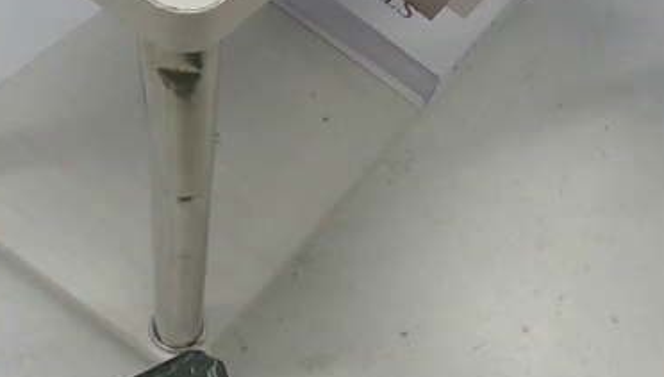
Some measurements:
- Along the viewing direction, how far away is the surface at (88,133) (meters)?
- About 0.504 meters
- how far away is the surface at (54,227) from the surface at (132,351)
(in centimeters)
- About 9.2 centimeters
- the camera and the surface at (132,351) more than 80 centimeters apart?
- No
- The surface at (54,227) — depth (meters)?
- About 0.471 meters
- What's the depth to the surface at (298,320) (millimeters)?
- About 533 millimeters
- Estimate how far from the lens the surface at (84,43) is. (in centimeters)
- About 53.6 centimeters
